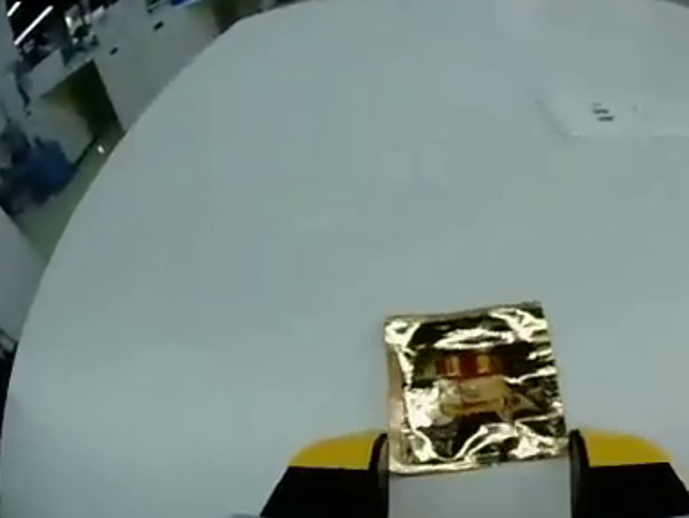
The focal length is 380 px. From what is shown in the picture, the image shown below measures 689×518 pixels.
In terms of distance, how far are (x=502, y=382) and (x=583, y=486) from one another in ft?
0.198

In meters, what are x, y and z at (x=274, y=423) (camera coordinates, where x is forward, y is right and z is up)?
(0.139, -0.031, -0.062)

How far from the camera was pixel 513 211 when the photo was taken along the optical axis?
0.172 m

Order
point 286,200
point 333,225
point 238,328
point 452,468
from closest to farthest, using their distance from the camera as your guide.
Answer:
point 452,468, point 238,328, point 333,225, point 286,200

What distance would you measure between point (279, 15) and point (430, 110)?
1.730 ft

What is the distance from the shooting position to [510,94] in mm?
245

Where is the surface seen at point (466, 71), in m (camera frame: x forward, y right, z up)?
(0.281, 0.092, 0.160)

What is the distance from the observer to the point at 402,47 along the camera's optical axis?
0.342 metres

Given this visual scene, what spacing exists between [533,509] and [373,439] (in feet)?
0.195

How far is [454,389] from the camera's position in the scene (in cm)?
12.5

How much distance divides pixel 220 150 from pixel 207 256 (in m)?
0.114

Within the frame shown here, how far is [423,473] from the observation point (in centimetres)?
11.2

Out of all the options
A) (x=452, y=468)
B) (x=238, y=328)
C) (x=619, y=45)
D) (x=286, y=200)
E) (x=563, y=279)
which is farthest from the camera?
(x=619, y=45)

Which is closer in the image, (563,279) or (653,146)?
(563,279)

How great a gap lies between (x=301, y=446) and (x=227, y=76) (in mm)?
417

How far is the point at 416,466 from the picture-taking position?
0.114 meters

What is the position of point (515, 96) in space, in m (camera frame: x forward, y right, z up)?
(0.241, 0.117, 0.122)

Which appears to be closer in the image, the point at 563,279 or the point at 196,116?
the point at 563,279

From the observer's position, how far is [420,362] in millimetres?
136

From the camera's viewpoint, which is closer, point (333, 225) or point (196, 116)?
point (333, 225)

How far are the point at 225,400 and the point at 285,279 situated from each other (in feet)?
0.206

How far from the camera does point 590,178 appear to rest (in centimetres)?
17.3

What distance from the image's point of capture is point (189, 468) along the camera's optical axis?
5.34 inches
